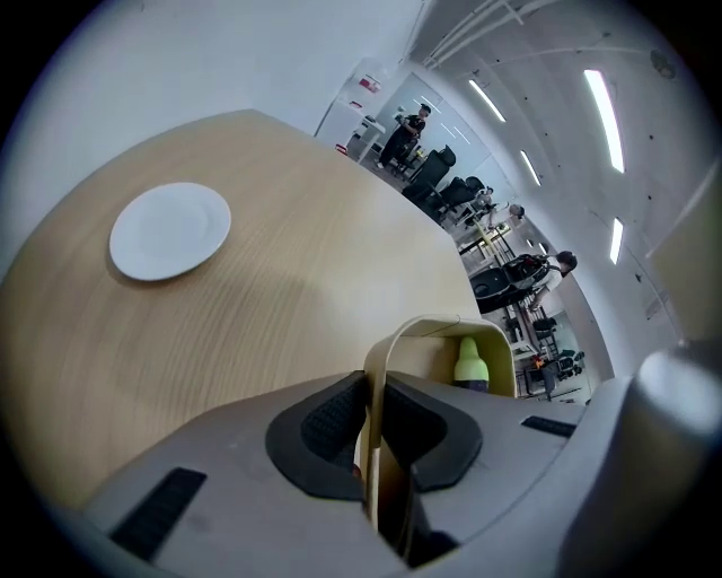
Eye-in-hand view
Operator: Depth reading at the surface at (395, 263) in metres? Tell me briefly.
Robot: Approximately 0.35 meters.
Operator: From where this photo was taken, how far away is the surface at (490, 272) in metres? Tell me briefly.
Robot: About 1.44 meters.
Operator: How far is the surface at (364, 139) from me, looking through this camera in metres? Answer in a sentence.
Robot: Its depth is about 3.39 meters.
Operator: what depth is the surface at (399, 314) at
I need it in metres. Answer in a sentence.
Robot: The surface at (399, 314) sits about 0.29 meters away.
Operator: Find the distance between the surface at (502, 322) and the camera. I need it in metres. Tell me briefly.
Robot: Estimated at 3.19 meters.
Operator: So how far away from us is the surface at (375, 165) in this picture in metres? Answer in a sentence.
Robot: I'd estimate 2.98 meters.
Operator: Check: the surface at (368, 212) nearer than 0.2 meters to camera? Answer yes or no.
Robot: no
